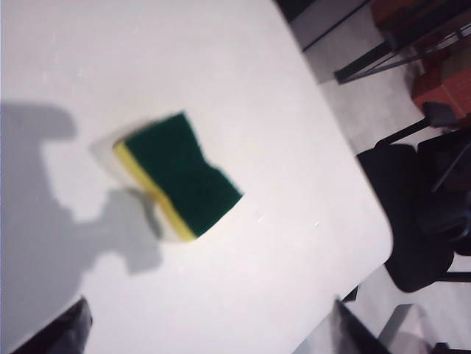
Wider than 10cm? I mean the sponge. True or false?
false

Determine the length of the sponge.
approximately 10.3cm

